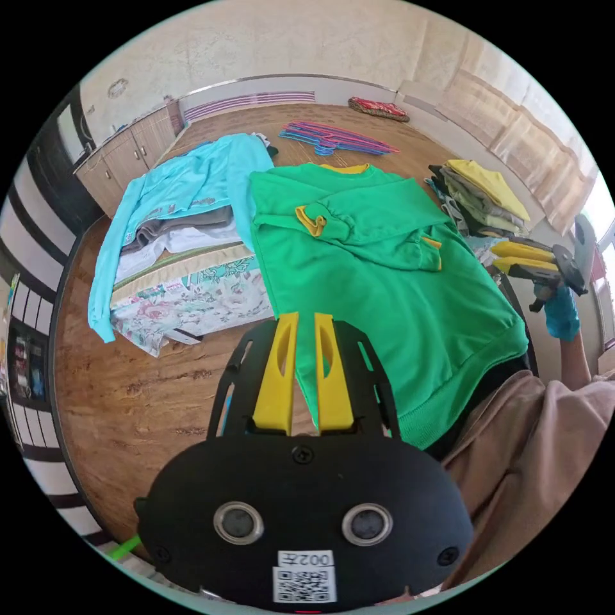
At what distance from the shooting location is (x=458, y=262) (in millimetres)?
320

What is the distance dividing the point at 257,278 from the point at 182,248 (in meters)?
0.182

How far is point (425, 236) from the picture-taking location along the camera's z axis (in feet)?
1.182

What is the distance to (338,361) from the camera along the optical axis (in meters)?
0.085

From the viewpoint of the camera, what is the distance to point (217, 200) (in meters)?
0.346

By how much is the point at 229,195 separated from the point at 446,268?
516mm

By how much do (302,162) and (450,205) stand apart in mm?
497

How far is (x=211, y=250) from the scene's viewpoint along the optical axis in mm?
325

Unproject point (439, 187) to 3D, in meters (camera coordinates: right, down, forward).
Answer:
(0.467, -0.457, 0.460)

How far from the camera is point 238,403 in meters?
0.065

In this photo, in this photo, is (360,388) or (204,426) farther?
(204,426)

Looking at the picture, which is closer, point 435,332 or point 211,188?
point 435,332

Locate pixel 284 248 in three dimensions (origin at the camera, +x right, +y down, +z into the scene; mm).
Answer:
(-44, -111, 296)

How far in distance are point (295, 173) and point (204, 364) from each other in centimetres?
85.6

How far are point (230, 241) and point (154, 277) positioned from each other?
193mm

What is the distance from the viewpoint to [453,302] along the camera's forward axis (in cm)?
28.5

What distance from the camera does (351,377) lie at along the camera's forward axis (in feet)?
0.254

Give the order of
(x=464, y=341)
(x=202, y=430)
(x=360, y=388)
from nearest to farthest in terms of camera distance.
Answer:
(x=360, y=388)
(x=464, y=341)
(x=202, y=430)

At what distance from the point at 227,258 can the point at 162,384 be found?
2.801 ft

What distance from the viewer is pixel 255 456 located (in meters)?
0.044

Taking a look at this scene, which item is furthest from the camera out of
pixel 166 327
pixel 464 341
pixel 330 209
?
pixel 166 327

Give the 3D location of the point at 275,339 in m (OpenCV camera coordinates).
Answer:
(-0.020, 0.014, 0.097)

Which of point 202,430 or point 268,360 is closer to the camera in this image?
point 268,360
